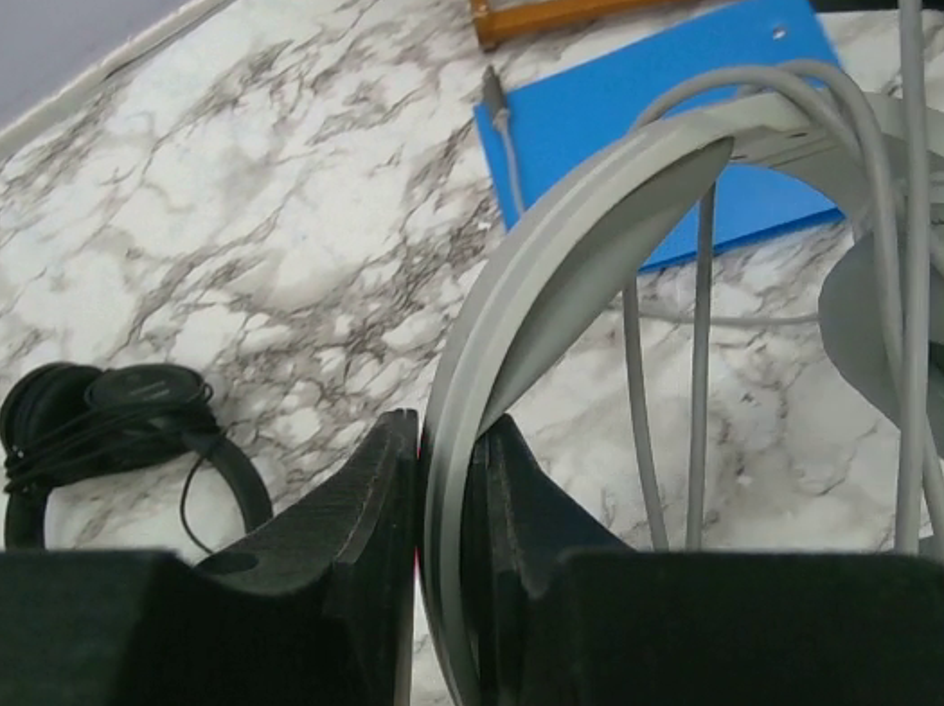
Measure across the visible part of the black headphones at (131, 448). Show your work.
Real size ≈ 13.2 cm
Edges: (6, 459), (228, 440)
Size in the image = √((228 − 6)² + (459 − 440)²) = 223 px
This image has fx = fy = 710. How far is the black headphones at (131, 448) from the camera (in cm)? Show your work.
Depth = focal length × real size ÷ size in the image = 710 × 13.2 ÷ 223 = 42.0 cm
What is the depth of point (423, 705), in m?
0.376
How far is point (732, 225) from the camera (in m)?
0.418
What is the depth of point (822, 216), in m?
0.414
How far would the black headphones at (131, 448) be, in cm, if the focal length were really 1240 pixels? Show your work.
Depth = focal length × real size ÷ size in the image = 1240 × 13.2 ÷ 223 = 73.4 cm
